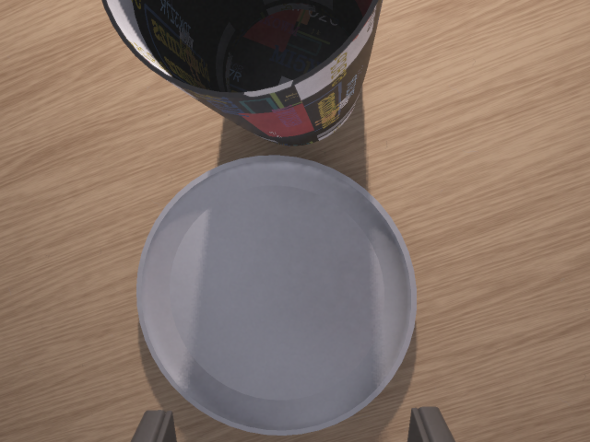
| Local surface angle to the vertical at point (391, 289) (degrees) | 64 |
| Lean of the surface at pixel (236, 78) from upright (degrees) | 90 |
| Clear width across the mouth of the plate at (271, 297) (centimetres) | 23.5 |
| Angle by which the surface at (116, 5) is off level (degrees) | 90 |
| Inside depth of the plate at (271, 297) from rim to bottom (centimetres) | 1.4 |
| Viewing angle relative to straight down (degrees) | 7 |
